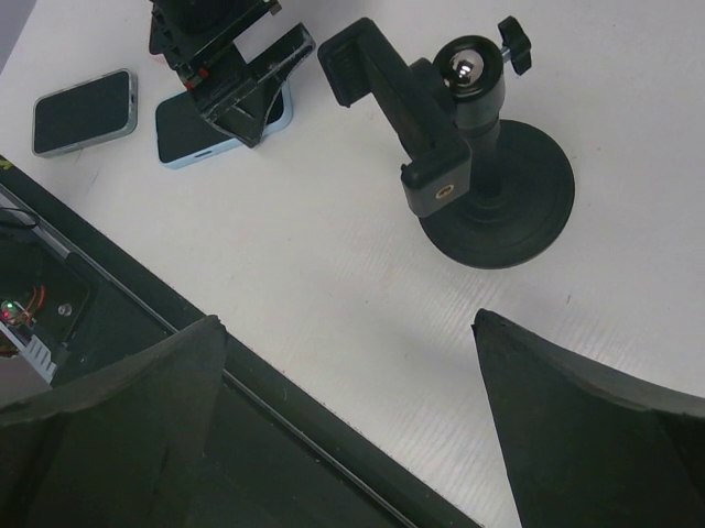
[request] Is it the spot at (225, 97) or the spot at (225, 226) that's farther from the camera?
[reply] The spot at (225, 226).
[request] From the viewpoint of this shot, is the spot at (544, 212) under 180 millimetres away?
[reply] No.
[request] Identify the one closer to the camera: the spot at (518, 153) or the spot at (43, 376).
[reply] The spot at (518, 153).
[request] Tell me which of the spot at (186, 55) and the spot at (282, 134) sits nearer to the lens.
[reply] The spot at (186, 55).
[request] Please give distance of the spot at (43, 376) from the spot at (282, 134). Roughly is fine. Don't use digits.
[reply] Three hundred sixty-seven millimetres.
[request] Measure the straight-line distance from the spot at (225, 226) to the spot at (518, 153). Roughly is fine. Don't use digits.
[reply] Two hundred sixty-three millimetres.
